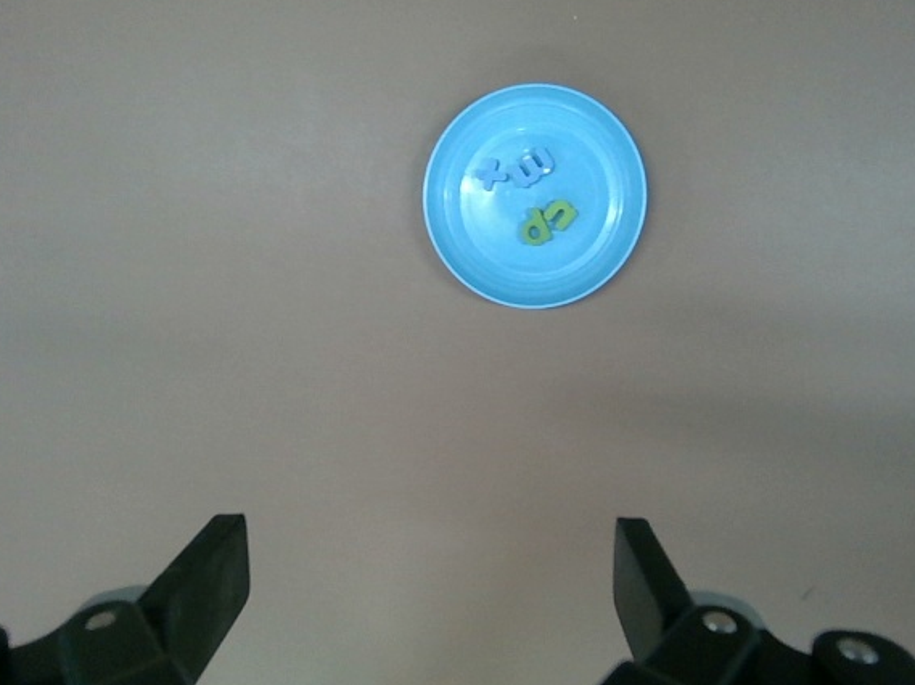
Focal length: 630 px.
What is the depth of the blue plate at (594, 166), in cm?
56.0
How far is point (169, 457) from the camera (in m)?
0.652
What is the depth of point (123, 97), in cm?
59.9
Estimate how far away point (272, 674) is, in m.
0.681
